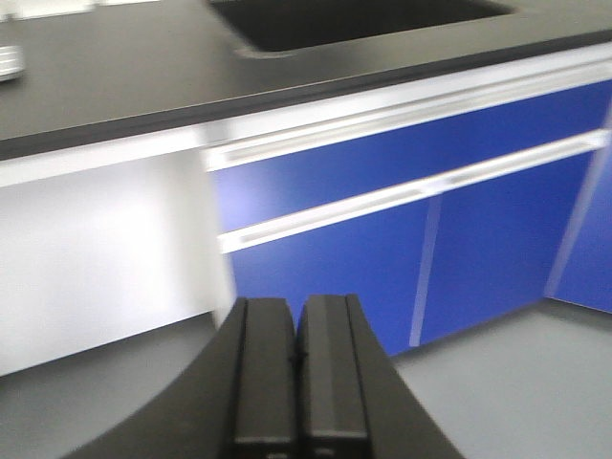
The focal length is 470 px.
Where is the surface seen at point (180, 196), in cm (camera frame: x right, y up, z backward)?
(-26.8, 3.1, -108.0)

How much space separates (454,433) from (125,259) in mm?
858

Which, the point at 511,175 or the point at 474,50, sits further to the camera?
the point at 511,175

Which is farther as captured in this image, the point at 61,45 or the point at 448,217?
the point at 448,217

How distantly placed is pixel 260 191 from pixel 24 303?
759 millimetres

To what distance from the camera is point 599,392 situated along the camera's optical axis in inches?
45.35

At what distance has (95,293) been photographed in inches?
45.50

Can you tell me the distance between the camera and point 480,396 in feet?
3.795

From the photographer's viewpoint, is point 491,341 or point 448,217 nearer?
point 448,217

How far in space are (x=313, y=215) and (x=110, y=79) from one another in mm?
344

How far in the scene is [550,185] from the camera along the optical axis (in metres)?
0.927

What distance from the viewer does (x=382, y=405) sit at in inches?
3.11

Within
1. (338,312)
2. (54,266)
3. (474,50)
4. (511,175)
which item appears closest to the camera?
(338,312)

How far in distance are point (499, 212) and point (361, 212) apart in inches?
12.66

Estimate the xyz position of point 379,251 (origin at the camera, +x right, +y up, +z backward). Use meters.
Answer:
(0.147, -0.074, -0.848)

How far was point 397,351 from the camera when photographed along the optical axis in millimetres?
1103

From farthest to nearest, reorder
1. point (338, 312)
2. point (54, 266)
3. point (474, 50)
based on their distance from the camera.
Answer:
point (54, 266), point (474, 50), point (338, 312)

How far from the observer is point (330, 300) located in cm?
11.2

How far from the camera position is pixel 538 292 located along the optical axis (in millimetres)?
1179

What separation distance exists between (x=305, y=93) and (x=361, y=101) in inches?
3.60

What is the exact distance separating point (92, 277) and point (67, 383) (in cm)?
26.4

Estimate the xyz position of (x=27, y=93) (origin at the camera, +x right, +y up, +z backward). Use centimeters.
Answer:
(-33.1, 14.3, -58.1)

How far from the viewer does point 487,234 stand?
950mm
